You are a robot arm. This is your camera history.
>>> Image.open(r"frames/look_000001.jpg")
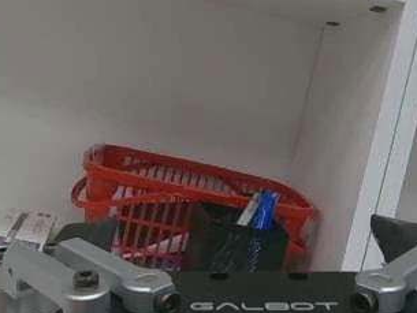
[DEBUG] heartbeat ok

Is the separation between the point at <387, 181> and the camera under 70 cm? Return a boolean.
true
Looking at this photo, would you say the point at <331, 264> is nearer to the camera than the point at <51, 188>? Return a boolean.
true
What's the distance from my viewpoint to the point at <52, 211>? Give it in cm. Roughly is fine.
Relative to the camera, the point at <52, 211> sits at a depth of 69 cm.
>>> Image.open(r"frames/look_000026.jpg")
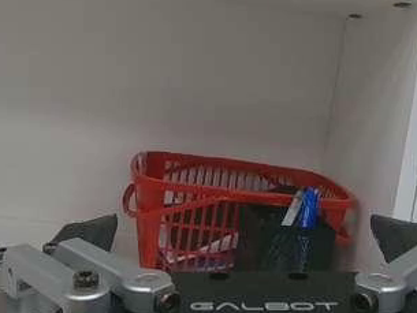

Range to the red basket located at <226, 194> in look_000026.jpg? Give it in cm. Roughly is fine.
The estimated depth of the red basket located at <226, 194> in look_000026.jpg from the camera is 55 cm.
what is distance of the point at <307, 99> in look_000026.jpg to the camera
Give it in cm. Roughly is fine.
The image puts the point at <307, 99> in look_000026.jpg at a depth of 73 cm.
